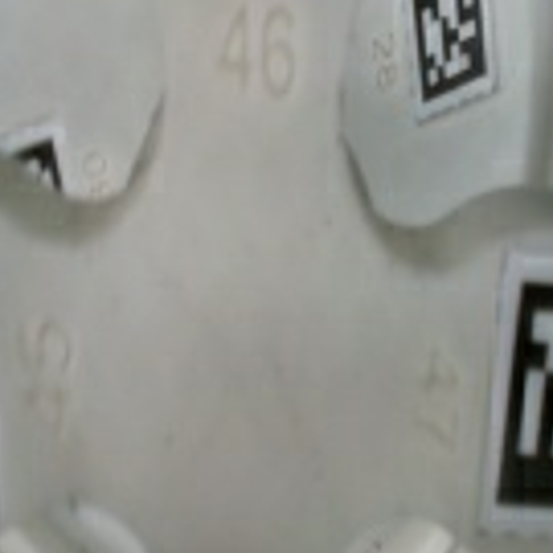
[INFO] the point at <63, 210> camera distance: 9 centimetres
[INFO] sensor-to-point at <366, 67> distance: 19 centimetres
[INFO] camera-to-point at <202, 309> distance: 8 centimetres
[INFO] camera-to-point at <333, 178> distance: 8 centimetres
[INFO] lens-to-point at <419, 440> distance: 9 centimetres
